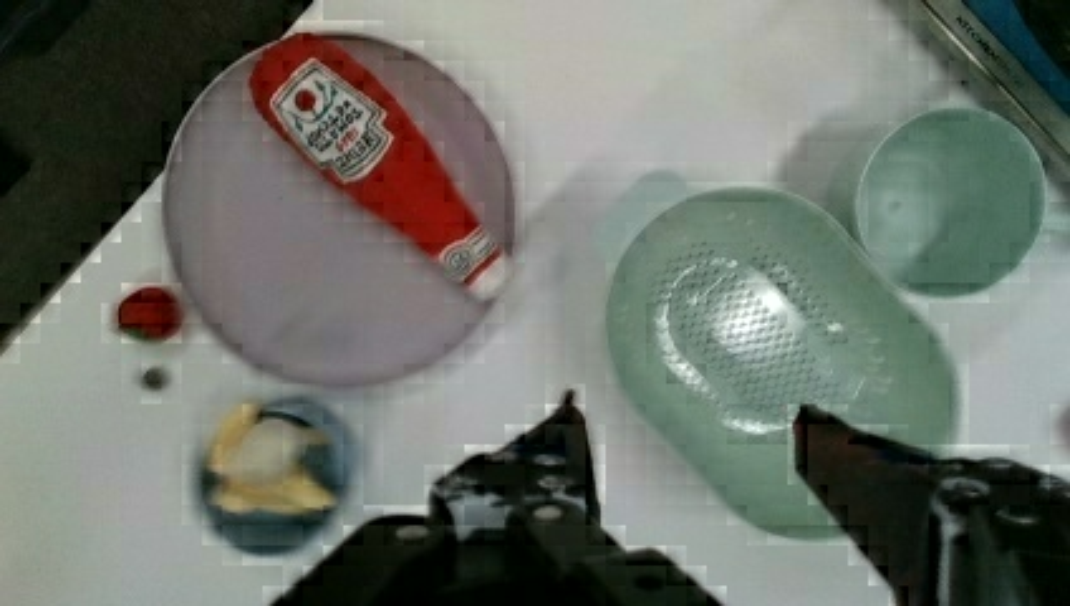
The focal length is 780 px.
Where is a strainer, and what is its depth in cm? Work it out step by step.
Location: (770, 342)
Endpoints: (672, 444), (870, 268)
Size in the image = √((870 − 672)² + (444 − 268)²) = 265 px
Actual size ≈ 17.7 cm
Depth = focal length × actual size ÷ size in the image = 780 × 17.7 ÷ 265 = 52.1 cm
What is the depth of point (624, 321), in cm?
53.8
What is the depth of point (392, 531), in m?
0.105
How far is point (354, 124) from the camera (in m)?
0.530
